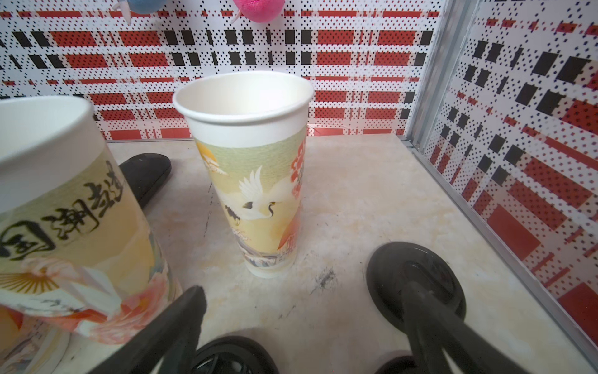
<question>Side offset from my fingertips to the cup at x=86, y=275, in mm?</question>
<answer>118 mm left</answer>
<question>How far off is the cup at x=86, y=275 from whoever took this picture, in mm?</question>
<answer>~114 mm</answer>
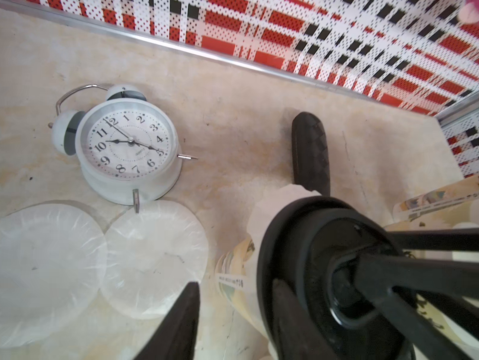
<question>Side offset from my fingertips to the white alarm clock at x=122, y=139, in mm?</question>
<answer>127 mm left</answer>
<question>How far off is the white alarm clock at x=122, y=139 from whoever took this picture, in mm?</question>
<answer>~230 mm</answer>
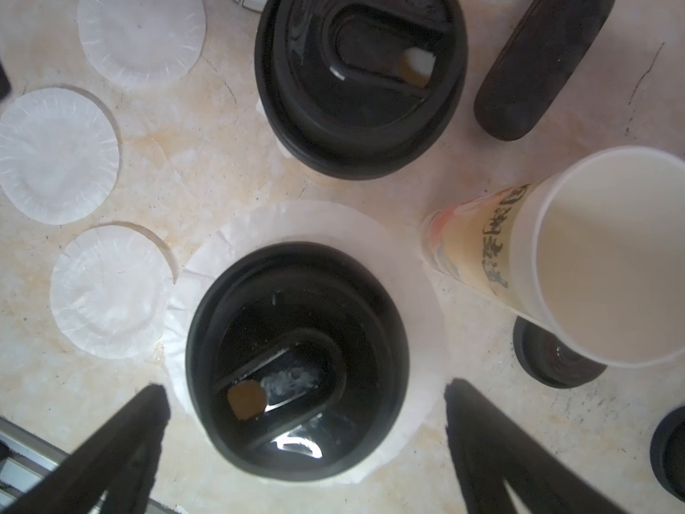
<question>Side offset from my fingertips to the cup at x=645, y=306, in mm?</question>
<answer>163 mm right</answer>
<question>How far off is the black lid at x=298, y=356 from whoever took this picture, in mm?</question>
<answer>~116 mm</answer>
